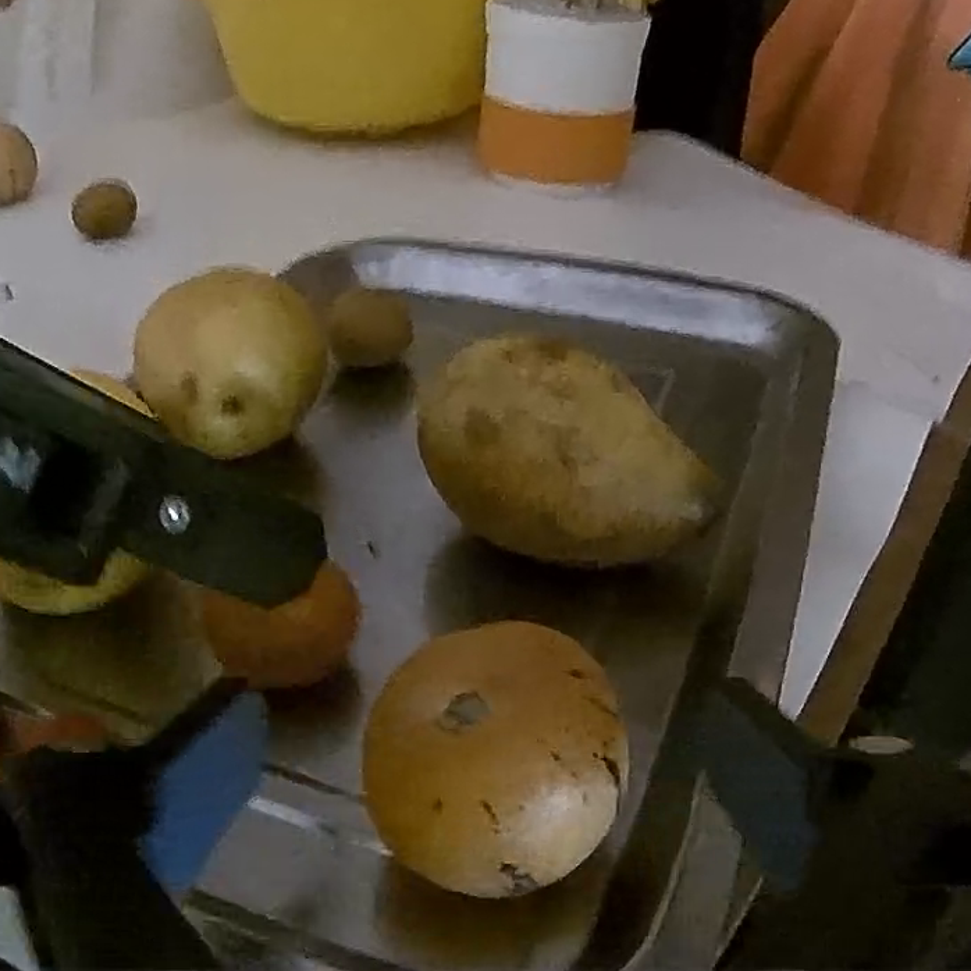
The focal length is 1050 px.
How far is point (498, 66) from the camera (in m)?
0.50
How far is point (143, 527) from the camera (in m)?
0.12
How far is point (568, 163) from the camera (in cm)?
50.6
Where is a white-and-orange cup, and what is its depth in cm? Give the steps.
Pixel: (558, 70)
Opposite edges: (486, 77), (635, 101)
Size in the image = sqrt((635 - 486)**2 + (101 - 77)**2) = 151 px
Physical size ~ 7.5 cm
Depth = focal length * physical size / size in the image = 1050 * 7.5 / 151 = 52.2 cm
